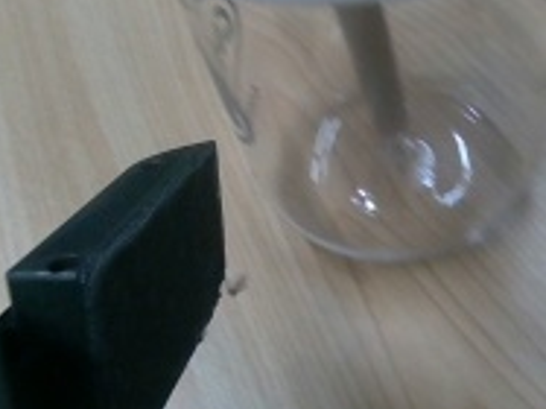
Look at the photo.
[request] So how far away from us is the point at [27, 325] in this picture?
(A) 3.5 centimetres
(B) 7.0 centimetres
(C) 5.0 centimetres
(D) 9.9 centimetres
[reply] B
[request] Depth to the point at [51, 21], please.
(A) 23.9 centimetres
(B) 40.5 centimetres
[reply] A
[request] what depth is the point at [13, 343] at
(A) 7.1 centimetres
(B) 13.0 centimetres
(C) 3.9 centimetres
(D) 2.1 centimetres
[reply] A
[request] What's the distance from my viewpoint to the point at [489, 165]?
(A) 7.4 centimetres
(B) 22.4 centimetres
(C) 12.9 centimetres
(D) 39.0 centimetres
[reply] C
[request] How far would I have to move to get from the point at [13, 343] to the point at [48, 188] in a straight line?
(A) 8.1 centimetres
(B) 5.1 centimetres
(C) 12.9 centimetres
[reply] C
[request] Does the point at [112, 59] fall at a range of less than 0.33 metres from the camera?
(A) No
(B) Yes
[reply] B
